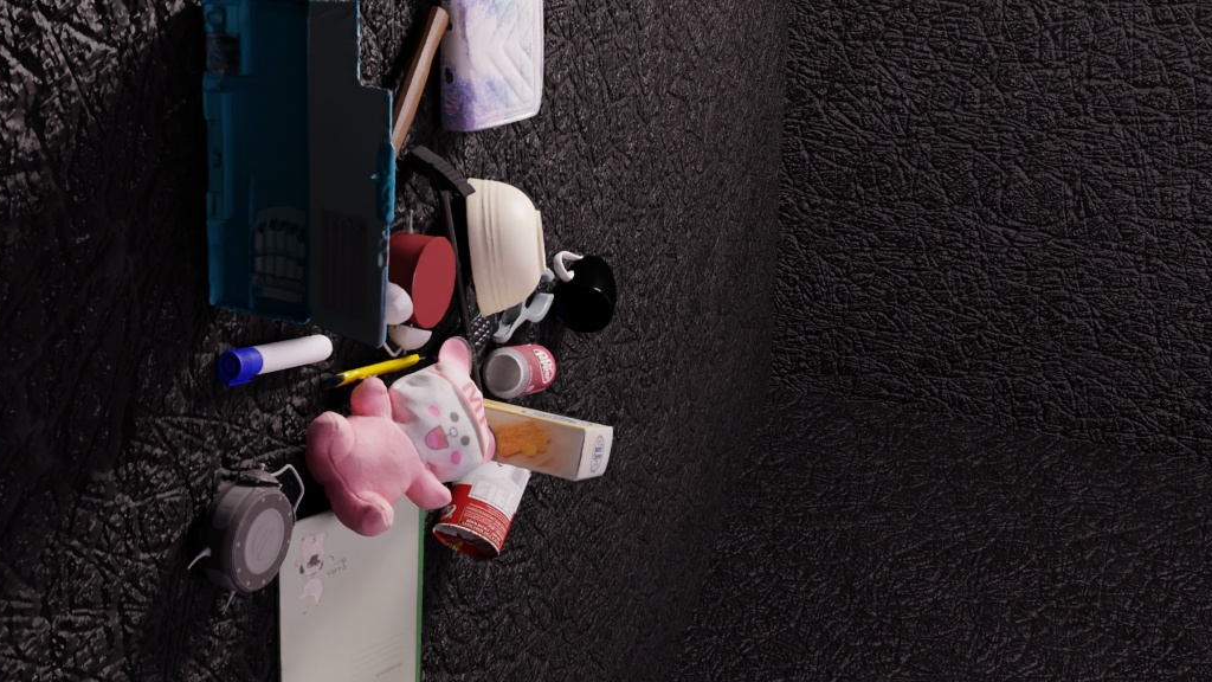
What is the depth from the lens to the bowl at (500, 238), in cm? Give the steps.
Edges: (483, 179), (498, 313)
Actual size across the view ≈ 14.9 cm
Size in pixels = √((498 - 483)² + (313 - 179)²) = 135 px
Focal length ≈ 1090 px
Distance = focal length × actual size / size in pixels = 1090 × 14.9 / 135 = 120.3 cm
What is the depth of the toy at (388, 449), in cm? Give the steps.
Edges: (312, 478), (482, 395)
Actual size across the view ≈ 18.3 cm
Size in pixels = √((482 - 312)² + (478 - 395)²) = 189 px
Distance = focal length × actual size / size in pixels = 1090 × 18.3 / 189 = 105.5 cm
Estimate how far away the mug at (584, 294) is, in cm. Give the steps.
Edges: (585, 255), (584, 333)
Actual size across the view ≈ 11.1 cm
Size in pixels = √((585 - 584)² + (333 - 255)²) = 78 px
Distance = focal length × actual size / size in pixels = 1090 × 11.1 / 78 = 155.1 cm
